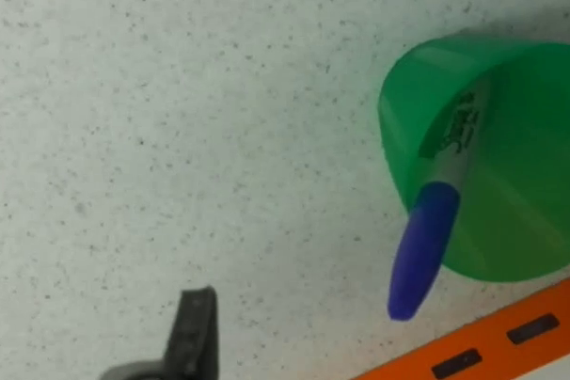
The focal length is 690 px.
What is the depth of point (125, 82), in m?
0.261
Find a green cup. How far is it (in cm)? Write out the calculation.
Position in the image: (558, 167)
Endpoints: (499, 282), (523, 40)
Span in the image = √((523 - 499)² + (282 - 40)²) = 243 px
Actual span ≈ 8.0 cm
Distance = focal length × actual span / span in the image = 690 × 8.0 / 243 = 22.7 cm
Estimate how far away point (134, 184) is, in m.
0.280
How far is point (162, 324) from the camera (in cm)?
31.1
